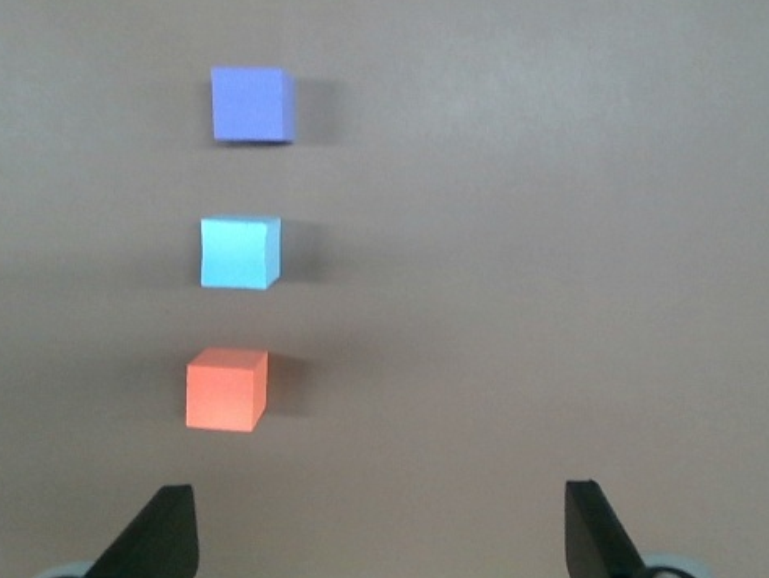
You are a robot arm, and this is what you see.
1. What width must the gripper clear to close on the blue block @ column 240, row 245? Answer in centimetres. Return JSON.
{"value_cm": 6.8}
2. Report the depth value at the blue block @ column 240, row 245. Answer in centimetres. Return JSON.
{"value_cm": 55.3}
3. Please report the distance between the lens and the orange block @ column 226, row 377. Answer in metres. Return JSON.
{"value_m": 0.574}
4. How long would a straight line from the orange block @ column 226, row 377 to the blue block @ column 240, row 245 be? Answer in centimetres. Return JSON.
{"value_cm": 12.3}
